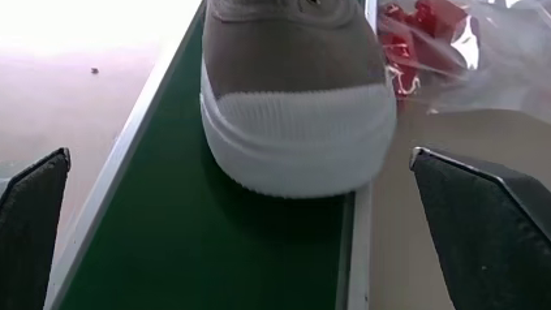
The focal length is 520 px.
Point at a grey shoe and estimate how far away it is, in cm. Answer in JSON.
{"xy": [297, 99], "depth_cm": 15.8}
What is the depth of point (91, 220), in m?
0.163
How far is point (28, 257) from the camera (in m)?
0.079
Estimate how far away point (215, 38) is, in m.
0.181
